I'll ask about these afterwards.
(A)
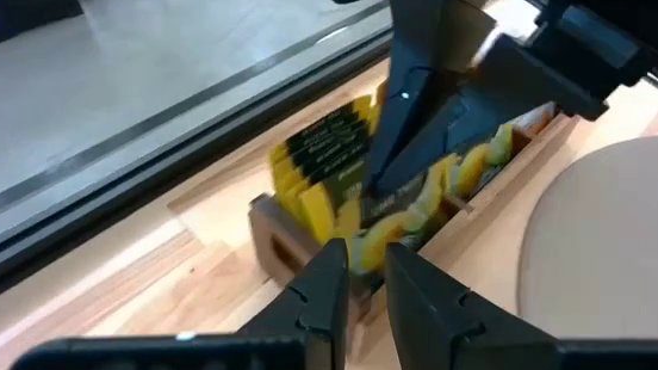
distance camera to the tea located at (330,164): 17.2 centimetres
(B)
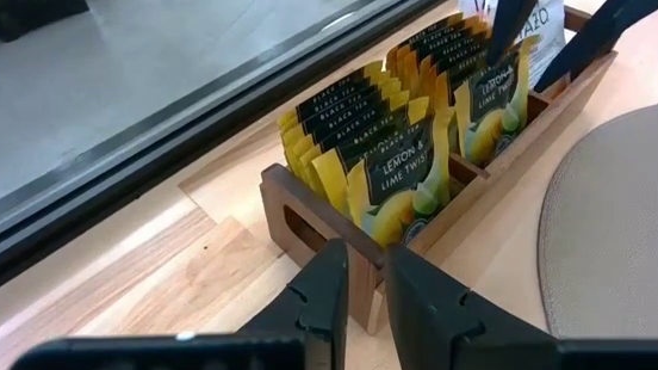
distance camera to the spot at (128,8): 213.0 centimetres
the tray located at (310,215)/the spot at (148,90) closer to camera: the tray located at (310,215)
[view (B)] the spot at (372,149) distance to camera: 16.3 centimetres
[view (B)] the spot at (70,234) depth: 22.3 centimetres
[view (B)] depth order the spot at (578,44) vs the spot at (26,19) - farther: the spot at (26,19)
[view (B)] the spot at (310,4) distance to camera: 215.2 centimetres
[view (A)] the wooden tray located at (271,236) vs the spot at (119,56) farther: the spot at (119,56)
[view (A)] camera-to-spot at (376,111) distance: 19.4 centimetres
